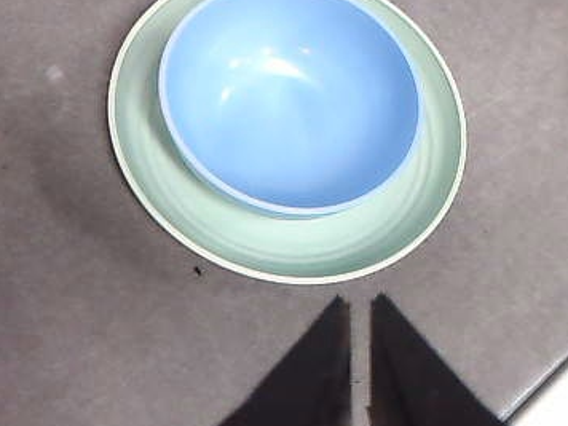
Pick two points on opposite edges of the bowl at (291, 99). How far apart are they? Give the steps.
Physical size ≈ 13.8 cm
Edge pixels: (197, 7), (378, 187)
Size in pixels = √((378 − 197)² + (187 − 7)²) = 255 px
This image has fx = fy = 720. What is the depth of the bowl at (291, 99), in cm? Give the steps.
Depth = focal length × physical size / size in pixels = 720 × 13.8 / 255 = 39.0 cm
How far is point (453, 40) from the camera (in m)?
0.490
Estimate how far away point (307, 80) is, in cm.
43.9
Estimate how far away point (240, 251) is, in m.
0.366
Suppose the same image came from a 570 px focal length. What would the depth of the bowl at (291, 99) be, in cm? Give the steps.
Depth = focal length × physical size / size in pixels = 570 × 13.8 / 255 = 30.8 cm
